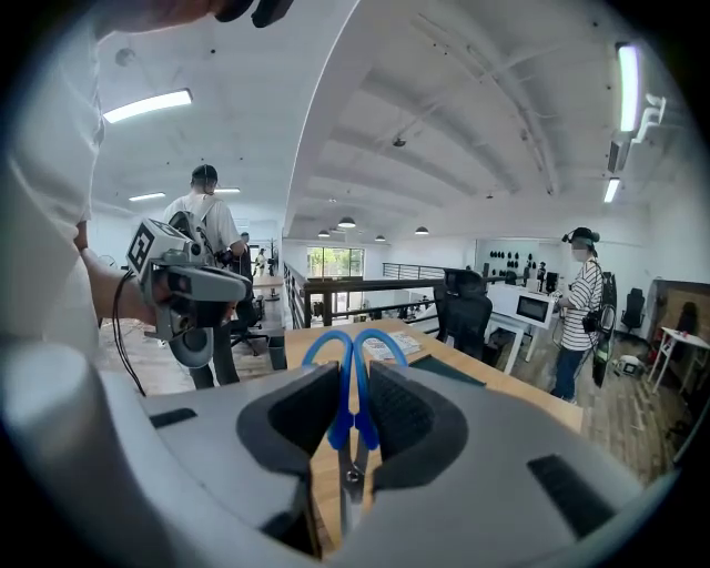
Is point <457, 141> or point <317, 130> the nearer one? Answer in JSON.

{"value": "point <317, 130>"}

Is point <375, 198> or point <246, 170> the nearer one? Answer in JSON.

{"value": "point <246, 170>"}

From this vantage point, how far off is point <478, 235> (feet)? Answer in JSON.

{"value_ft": 16.4}

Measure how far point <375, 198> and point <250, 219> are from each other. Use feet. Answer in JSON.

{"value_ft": 13.6}

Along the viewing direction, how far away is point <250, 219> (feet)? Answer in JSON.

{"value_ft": 15.1}

